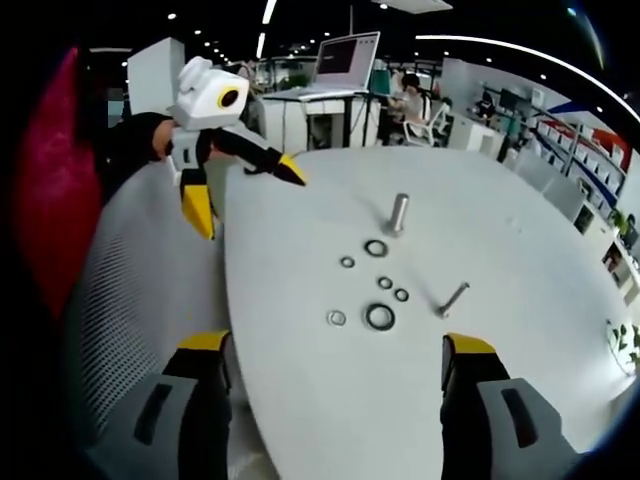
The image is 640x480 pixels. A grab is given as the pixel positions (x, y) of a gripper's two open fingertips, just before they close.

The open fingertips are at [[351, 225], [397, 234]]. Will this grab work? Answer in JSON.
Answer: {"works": false, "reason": "misses"}

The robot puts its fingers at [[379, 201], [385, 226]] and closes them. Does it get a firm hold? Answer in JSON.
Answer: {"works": false, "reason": "misses"}

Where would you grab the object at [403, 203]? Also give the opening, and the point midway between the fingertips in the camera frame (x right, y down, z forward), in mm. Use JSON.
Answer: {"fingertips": [[382, 213], [414, 216]], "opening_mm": 48, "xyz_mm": [102, -42, 292]}

